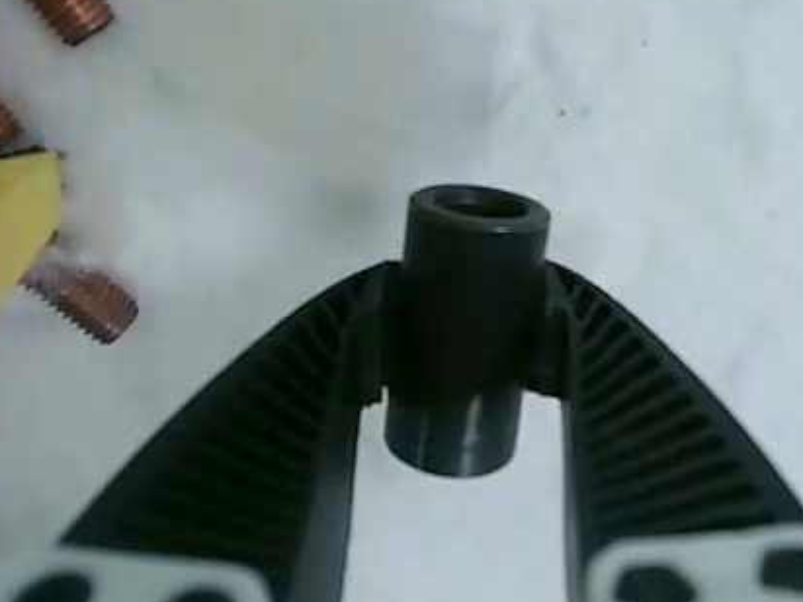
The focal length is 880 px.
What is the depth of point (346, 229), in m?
0.153
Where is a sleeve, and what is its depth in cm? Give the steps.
Location: (467, 358)
Edge pixels: (465, 186), (465, 477)
Apparent size = 477 − 186 = 291 px
Real size ≈ 4.2 cm
Depth = focal length × real size ÷ apparent size = 880 × 4.2 ÷ 291 = 12.7 cm
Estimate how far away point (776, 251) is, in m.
0.157
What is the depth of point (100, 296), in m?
0.152
